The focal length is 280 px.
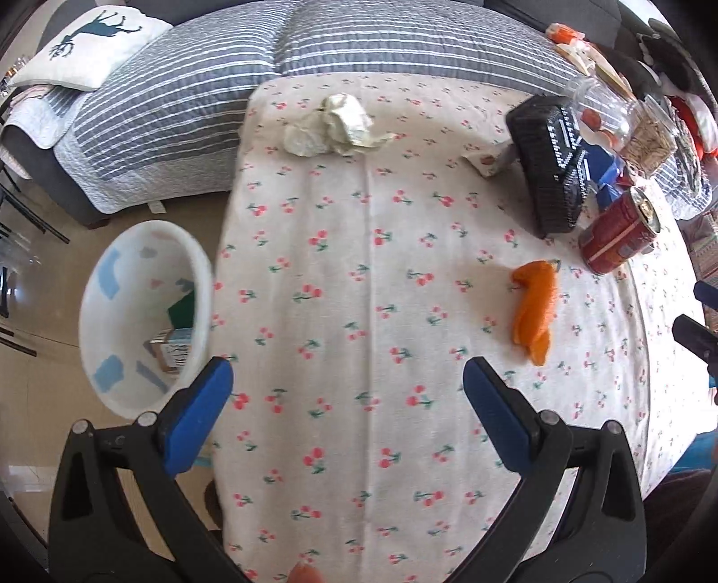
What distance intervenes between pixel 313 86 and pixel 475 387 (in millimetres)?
354

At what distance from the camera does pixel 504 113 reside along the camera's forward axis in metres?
0.268

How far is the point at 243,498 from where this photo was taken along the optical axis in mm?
138

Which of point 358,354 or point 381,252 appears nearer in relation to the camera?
point 358,354

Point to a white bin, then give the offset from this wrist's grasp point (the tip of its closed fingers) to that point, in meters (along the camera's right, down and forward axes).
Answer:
(144, 314), offset (-0.267, 0.007, 0.159)

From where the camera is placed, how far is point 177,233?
0.690 ft

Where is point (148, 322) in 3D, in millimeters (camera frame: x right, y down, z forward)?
(-267, 54, 299)

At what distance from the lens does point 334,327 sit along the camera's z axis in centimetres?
17.8

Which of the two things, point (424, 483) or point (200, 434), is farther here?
point (424, 483)

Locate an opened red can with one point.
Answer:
(622, 233)

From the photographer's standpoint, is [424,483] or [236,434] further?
[236,434]

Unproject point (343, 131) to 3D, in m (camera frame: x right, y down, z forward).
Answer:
(-0.003, -0.120, 0.196)

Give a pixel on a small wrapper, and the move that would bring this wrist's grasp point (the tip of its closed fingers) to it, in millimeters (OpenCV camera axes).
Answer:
(489,162), offset (132, -146, 84)

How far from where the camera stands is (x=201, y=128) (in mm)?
360

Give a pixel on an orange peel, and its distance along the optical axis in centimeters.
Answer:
[534,310], 15.8 centimeters

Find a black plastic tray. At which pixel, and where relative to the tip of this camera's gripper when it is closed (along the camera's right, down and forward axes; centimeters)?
(554, 166), offset (15.5, -12.1, 1.9)

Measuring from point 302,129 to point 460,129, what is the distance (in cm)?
17.0

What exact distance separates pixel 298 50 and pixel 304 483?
491mm

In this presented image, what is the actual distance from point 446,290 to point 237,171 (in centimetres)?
22.2

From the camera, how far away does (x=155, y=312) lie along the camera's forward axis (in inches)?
12.22

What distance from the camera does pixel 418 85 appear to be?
0.282 m

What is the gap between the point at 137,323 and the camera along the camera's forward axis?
0.910ft
